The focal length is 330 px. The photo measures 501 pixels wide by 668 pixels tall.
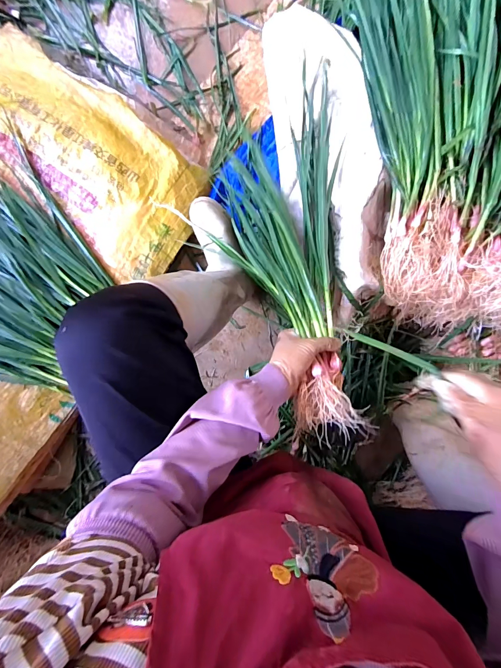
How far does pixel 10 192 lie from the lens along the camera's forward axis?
68.9 cm

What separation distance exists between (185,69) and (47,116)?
329mm

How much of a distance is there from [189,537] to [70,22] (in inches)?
42.67

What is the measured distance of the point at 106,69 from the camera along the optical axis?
2.504ft

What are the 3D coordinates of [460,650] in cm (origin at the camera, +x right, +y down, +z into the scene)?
(12.6, 19.1, 19.6)

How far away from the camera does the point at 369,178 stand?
20.67 inches

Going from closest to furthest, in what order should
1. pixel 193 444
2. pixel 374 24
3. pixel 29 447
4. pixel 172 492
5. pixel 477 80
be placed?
1. pixel 172 492
2. pixel 193 444
3. pixel 477 80
4. pixel 374 24
5. pixel 29 447

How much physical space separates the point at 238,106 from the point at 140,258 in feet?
1.408

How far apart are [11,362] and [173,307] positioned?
459 millimetres

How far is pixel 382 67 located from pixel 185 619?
0.729 m

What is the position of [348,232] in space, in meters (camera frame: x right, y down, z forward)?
(0.159, -0.166, 0.529)

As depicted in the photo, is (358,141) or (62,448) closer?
(358,141)

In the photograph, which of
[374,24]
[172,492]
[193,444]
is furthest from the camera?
[374,24]

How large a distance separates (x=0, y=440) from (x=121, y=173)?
0.600 meters

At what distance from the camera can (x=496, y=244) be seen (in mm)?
510

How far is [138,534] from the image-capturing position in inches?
10.64

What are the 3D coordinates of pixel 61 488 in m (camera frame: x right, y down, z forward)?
(-0.430, 0.353, 0.742)

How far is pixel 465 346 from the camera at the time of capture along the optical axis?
0.678 metres

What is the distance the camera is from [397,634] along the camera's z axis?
0.657 feet

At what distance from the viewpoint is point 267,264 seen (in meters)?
0.544

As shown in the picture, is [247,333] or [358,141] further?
[247,333]

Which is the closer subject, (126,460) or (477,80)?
(126,460)

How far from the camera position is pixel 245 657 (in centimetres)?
17.4
